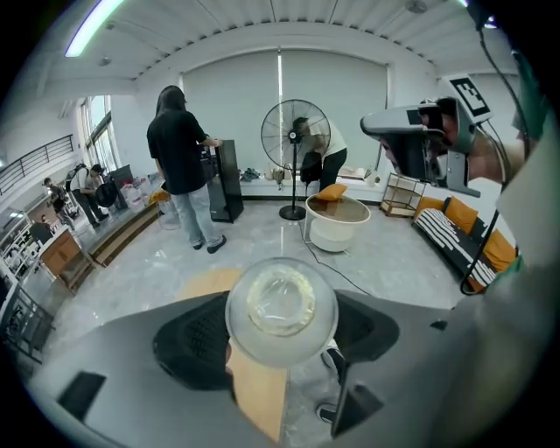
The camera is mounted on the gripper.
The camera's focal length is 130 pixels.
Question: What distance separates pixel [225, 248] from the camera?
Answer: 137.8 centimeters

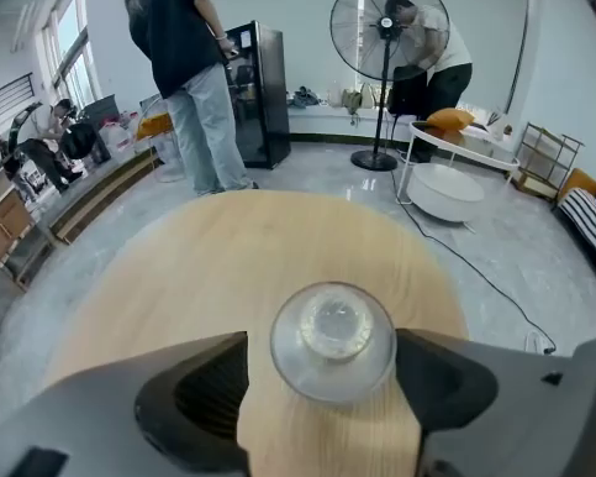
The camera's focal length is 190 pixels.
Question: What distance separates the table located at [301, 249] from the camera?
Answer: 23.5 centimeters

